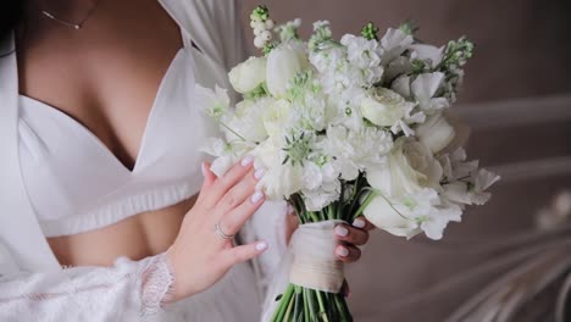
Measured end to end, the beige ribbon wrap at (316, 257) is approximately 7 centimeters.
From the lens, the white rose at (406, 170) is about 108 centimeters away.
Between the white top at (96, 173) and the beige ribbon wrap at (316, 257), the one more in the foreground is the beige ribbon wrap.
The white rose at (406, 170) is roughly 7 centimeters across.
